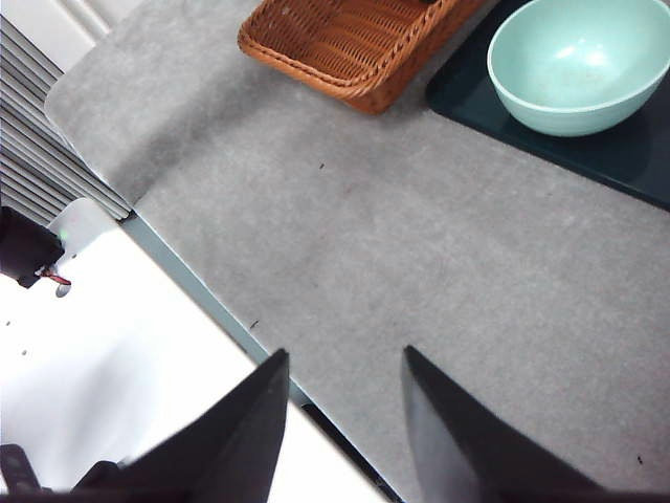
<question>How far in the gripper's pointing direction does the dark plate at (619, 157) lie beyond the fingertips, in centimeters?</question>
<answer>23.4</answer>
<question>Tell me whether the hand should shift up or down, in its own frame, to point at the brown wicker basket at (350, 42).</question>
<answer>up</answer>
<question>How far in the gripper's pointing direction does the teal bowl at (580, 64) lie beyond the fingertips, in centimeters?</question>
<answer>30.1</answer>
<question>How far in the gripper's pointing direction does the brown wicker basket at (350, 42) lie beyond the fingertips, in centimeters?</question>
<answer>43.2</answer>
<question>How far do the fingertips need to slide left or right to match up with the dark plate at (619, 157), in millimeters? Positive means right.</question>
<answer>+196</answer>
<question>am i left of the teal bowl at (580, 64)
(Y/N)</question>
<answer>Y</answer>
